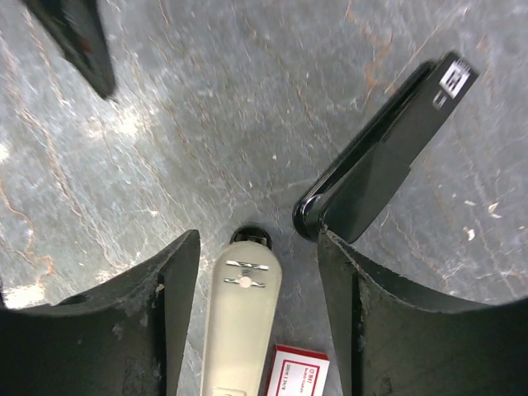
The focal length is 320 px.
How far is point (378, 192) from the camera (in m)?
0.179
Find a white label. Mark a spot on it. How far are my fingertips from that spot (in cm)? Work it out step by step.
Where the fingertips would meet: at (257, 238), depth ≈ 14.9 cm
White label: at (455, 77), depth ≈ 19.5 cm
Ahead = object depth - fingertip depth = 19.5 - 14.9 = 4.6 cm
Right of the fingertips ≈ 12.0 cm
Down from the fingertips ≈ -9.2 cm
Total distance = √(ahead² + right² + down²) = √(4.6² + 12.0² + (-9.2)²) = 15.8 cm
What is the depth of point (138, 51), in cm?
22.9
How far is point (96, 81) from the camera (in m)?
0.103
